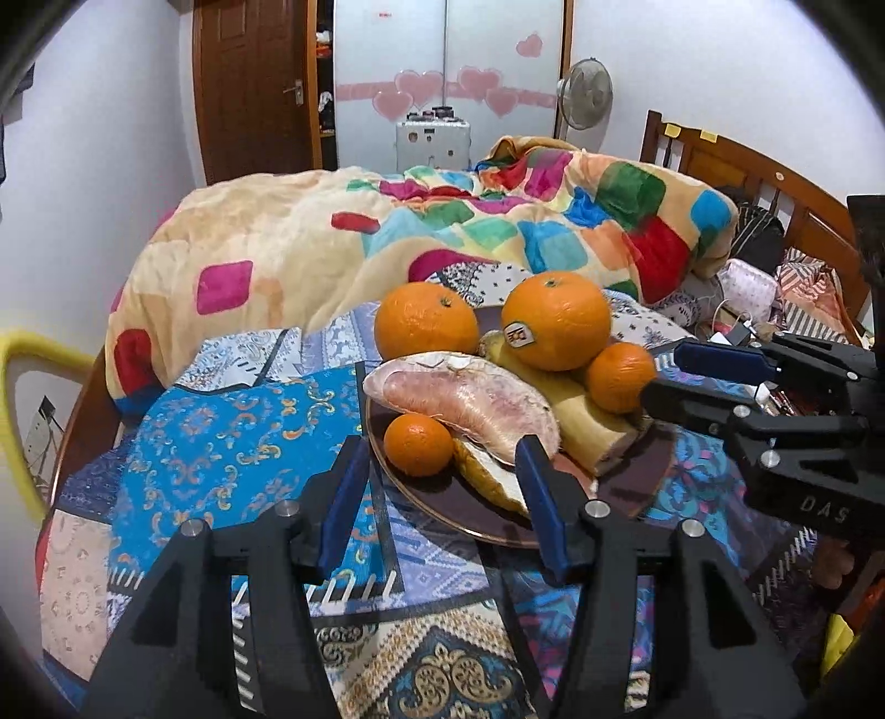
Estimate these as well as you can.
How do I get the small mandarin at (419, 444) to the location of the peeled pomelo segment at (465, 397)? Answer in camera directions: left/right, up/down, forward/back.
Right by 0.9 inches, up by 0.8 inches, forward by 0.6 inches.
Would the gripper, opening to 0.8 inches, be too small for the small mandarin? (yes/no)
Yes.
In the image, should the peeled pomelo segment move up or down to reach the dark brown plate at (445, 516)?
Down.
